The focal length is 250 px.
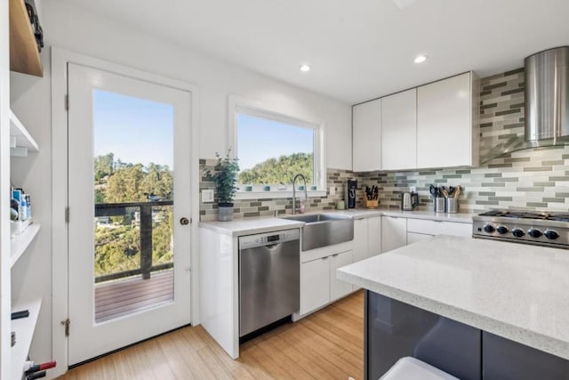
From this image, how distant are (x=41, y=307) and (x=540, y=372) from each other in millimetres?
2408

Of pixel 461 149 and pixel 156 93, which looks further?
pixel 461 149

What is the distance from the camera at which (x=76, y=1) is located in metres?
1.68

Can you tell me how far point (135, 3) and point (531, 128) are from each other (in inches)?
134

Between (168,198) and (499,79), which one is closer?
(168,198)

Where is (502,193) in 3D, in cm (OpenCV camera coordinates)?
(235, 4, 273)

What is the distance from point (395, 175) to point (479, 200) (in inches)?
40.6

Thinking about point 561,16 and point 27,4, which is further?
point 561,16

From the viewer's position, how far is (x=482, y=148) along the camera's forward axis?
285 cm

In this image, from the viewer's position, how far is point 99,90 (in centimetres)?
182

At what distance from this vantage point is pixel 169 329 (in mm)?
2086

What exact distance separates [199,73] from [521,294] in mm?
2529

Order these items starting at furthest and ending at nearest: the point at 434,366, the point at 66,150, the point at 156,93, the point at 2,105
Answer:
the point at 156,93 > the point at 66,150 > the point at 434,366 > the point at 2,105

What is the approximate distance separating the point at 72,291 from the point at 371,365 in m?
1.89

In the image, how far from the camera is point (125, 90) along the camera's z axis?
1921 mm

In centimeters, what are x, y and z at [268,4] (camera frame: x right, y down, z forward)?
(-11, -124, 171)

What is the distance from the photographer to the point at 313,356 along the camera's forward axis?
1840 millimetres

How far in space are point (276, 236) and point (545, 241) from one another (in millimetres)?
2093

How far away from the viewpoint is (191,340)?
2.00m

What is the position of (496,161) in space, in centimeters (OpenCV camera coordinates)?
(230, -31, 276)

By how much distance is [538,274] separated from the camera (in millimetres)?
895

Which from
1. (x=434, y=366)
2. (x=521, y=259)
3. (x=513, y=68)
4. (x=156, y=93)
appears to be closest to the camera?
(x=434, y=366)

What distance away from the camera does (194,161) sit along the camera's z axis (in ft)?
7.32
